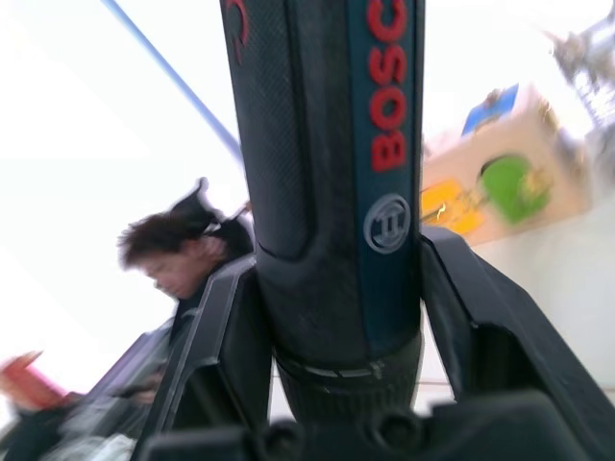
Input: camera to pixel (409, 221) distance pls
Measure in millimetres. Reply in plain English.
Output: Seen from the camera, pixel (409, 221) lies at a depth of 70 mm.
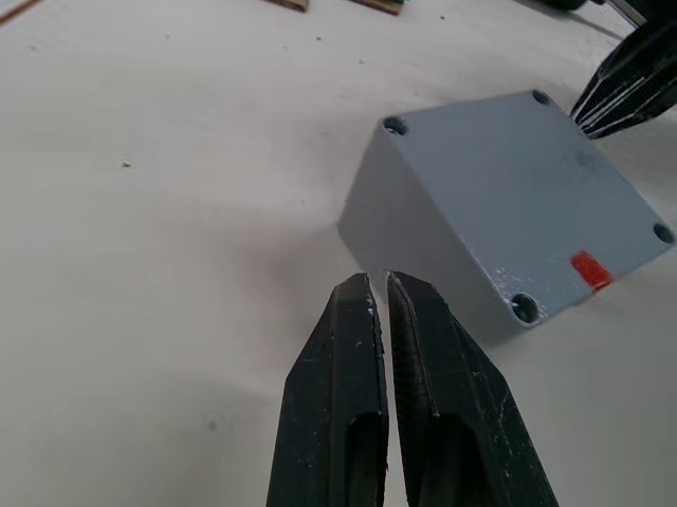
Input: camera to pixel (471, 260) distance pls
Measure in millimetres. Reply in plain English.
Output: Seen from the camera, pixel (471, 260) lies at a depth of 111 mm.
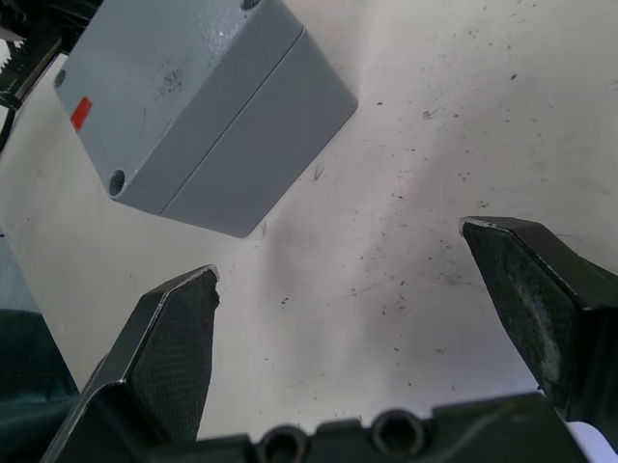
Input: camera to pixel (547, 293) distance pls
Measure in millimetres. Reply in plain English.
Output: Seen from the camera, pixel (547, 293) lies at a depth of 68 mm.
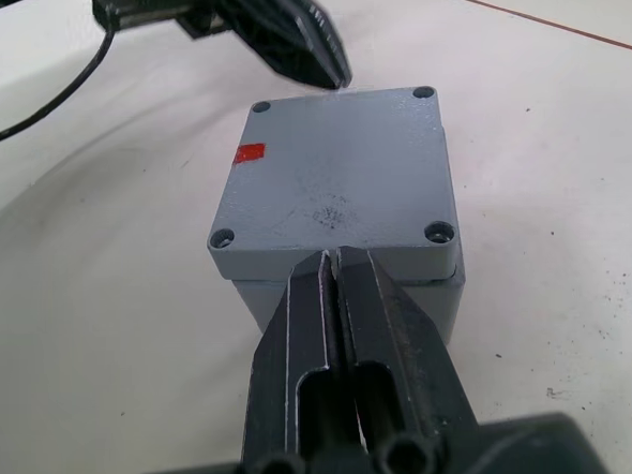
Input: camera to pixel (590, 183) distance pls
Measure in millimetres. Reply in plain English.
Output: Seen from the camera, pixel (590, 183) lies at a depth of 193 mm.
